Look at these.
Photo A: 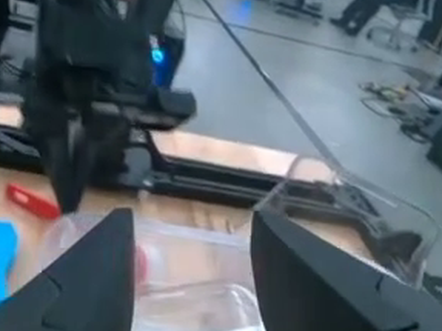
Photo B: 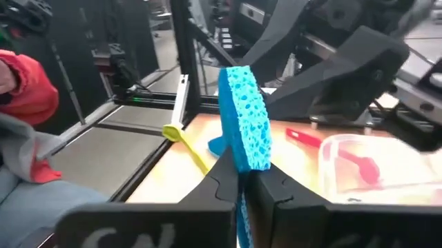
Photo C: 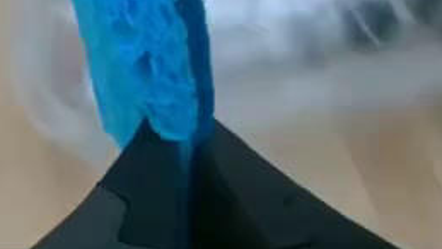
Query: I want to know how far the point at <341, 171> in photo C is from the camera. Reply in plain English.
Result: It's about 36.6 cm away.
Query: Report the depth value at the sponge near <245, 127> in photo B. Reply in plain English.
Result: Looks like 8.2 cm.
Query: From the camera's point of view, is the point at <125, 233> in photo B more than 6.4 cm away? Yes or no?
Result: No.
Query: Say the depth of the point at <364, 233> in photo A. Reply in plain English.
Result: Somewhere near 70.7 cm.
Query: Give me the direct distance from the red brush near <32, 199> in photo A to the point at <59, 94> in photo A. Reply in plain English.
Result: Estimated: 23.7 cm.
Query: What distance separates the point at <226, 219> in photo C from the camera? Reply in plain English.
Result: Roughly 8.1 cm from the viewpoint.
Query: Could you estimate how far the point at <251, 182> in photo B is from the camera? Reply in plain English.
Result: Roughly 8.2 cm.
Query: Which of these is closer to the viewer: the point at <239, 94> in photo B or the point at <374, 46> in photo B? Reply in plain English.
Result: The point at <239, 94> in photo B sits closer.
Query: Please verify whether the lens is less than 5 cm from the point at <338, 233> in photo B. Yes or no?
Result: Yes.
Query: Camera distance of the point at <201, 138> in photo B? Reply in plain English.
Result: Close to 51.9 cm.
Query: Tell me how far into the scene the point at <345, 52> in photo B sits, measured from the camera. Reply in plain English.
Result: About 13.1 cm.
